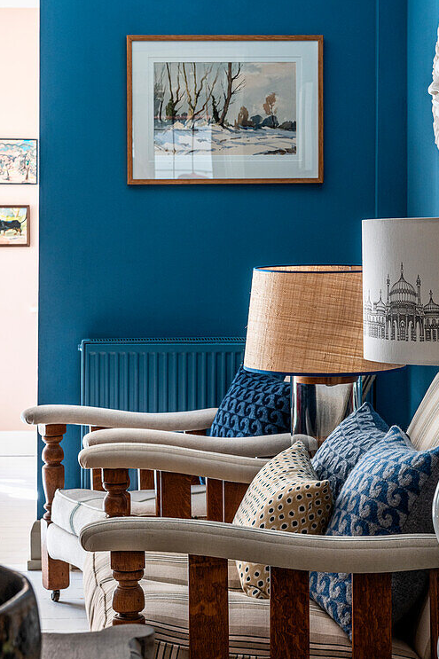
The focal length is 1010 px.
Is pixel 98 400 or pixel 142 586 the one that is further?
pixel 98 400

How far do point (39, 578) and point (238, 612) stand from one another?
1891 millimetres

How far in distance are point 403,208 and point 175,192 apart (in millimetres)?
849

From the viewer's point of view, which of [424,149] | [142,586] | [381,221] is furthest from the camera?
[424,149]

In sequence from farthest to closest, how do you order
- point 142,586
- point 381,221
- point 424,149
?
point 424,149
point 142,586
point 381,221

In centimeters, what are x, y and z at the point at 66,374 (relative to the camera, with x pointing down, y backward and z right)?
(17, -380, -57)

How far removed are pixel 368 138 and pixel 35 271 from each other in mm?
3018

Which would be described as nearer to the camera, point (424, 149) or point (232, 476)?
point (232, 476)

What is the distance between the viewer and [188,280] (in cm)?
378

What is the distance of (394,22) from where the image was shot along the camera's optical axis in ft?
12.2

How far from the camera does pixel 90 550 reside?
1800mm

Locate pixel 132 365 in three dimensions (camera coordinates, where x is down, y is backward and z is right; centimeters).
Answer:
(13, -368, -31)

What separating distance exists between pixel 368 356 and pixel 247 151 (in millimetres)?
2071

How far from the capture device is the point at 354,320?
8.70 feet

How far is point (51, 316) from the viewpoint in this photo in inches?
149

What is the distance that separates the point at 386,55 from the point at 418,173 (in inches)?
19.2

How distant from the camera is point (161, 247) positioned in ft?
12.4

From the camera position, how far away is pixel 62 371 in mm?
3804

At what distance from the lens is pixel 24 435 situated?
623 cm

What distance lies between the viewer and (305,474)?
217 centimetres

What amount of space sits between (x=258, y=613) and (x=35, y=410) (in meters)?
1.42

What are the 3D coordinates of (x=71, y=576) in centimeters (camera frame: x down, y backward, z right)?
(91, -374, -54)

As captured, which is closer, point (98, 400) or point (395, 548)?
point (395, 548)
